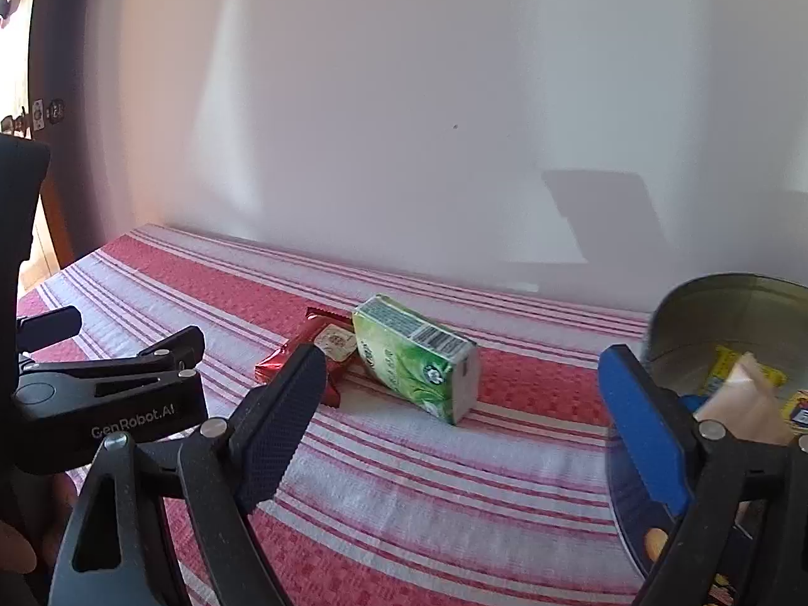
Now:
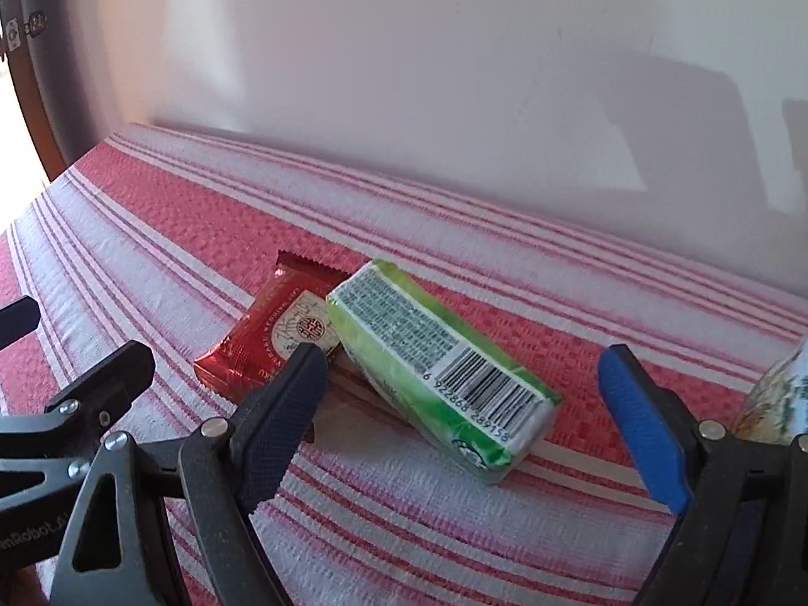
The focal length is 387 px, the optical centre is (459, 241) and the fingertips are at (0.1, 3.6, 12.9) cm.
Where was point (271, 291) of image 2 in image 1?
[303, 329]
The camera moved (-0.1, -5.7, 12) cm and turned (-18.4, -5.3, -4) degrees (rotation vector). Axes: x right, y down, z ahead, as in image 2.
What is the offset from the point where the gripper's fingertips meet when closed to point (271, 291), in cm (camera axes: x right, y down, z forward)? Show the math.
In image 1: (303, 329)
Lens distortion: noticeable, but triangulation still works here
With the camera's turn undone = (303, 329) rotated by (18.4, 5.3, 4) degrees = (344, 193)
Shift in y = 193 - 291 = -98 px
Pixels from centre = 193 - 241 = -48 px
Depth = (focal length * move down - pixels from centre * move ahead) / shift = (387 * (-5.7) - (-48) * 12) / (-98) = (-2205.9 - (-576)) / (-98) = -1629.9 / (-98) = 16.6 cm
Right of the camera: about -8.8 cm
Down from the camera: about 2.4 cm
Offset = (right, down, depth) - fingertips = (-8.8, 2.4, 16.6) - (0.1, 3.6, 12.9) = (-8.9, -1.2, 3.7) cm
Between the fingers? no
